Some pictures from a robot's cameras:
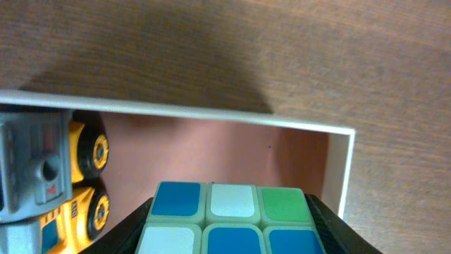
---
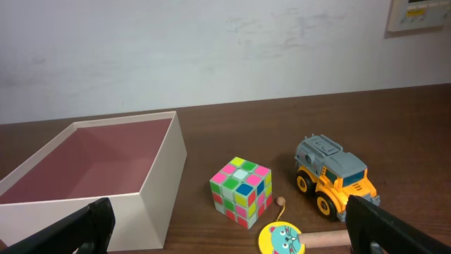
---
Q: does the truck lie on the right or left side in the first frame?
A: left
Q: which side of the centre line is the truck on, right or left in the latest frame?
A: right
